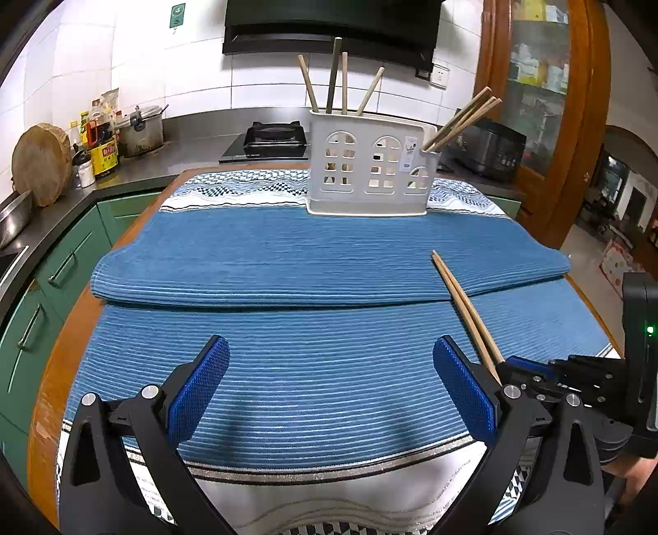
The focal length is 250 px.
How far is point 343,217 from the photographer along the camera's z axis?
1.161ft

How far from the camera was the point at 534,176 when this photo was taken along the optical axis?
2.399 feet

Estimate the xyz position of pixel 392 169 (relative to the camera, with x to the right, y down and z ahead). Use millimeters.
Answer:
(82, -132, 322)

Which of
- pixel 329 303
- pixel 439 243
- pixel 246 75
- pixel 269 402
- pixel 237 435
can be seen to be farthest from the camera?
pixel 246 75

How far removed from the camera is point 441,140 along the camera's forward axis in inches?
11.57

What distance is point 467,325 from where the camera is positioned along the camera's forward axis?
21.8 cm

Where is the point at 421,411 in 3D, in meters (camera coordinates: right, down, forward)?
(0.067, 0.108, 0.158)

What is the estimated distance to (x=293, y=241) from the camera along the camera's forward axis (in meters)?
0.297

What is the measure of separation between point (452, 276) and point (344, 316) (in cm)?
13.4

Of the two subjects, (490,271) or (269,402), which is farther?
(490,271)

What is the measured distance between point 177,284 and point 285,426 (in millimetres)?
164

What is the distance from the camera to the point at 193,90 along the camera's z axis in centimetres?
78.1

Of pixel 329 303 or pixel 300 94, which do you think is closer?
pixel 329 303

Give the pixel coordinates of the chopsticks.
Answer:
(463, 307)

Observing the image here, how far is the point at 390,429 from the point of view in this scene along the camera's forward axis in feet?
0.483

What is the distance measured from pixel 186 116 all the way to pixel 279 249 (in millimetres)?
1018

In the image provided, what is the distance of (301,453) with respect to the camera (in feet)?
0.428

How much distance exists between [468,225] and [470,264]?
0.409ft
